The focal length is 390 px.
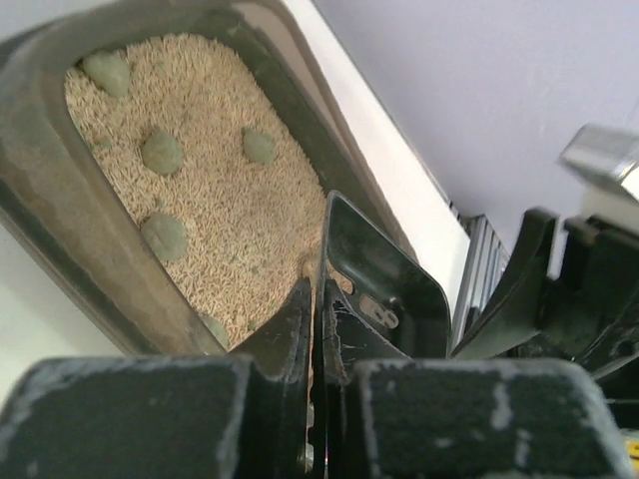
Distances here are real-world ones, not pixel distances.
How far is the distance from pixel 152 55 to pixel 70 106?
8.0cm

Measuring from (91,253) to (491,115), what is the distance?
2.022 feet

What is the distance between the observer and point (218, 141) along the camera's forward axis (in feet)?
1.125

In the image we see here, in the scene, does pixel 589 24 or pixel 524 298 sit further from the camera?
pixel 589 24

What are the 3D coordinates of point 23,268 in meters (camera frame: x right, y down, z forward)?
(-0.185, 0.018, 0.237)

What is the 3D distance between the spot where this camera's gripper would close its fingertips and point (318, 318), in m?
0.045

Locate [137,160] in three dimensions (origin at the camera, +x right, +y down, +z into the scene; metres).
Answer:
(-0.134, -0.058, 0.280)

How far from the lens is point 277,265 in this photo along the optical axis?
0.368m

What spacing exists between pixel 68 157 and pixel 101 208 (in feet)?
0.085

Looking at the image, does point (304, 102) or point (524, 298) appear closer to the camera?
point (524, 298)

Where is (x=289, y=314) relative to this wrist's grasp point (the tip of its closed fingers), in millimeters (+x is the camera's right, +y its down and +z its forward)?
(-7, 2, -44)

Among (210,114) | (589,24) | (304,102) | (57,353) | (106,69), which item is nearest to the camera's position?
(57,353)

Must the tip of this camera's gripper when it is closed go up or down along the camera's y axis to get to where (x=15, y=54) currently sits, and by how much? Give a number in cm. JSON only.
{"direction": "up", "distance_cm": 10.7}

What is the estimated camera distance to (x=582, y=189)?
65.2 cm

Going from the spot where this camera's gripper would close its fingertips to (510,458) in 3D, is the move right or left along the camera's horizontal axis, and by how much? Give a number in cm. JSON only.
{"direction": "right", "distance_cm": 1.7}

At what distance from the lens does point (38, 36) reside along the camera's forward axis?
6.86 inches

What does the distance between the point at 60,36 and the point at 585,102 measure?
0.641 meters

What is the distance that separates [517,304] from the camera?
0.851 feet

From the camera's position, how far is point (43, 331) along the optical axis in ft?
0.778

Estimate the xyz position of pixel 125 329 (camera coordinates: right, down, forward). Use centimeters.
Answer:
(-10.9, 5.0, 21.4)

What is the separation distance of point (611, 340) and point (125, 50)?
1.206 feet

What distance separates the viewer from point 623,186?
19.3cm

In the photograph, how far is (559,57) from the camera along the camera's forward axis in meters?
0.533

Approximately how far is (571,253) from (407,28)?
47.5 centimetres

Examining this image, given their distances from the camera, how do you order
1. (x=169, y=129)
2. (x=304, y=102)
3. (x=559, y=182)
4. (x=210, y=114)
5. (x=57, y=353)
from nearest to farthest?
(x=57, y=353), (x=169, y=129), (x=210, y=114), (x=304, y=102), (x=559, y=182)

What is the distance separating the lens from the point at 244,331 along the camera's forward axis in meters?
0.322
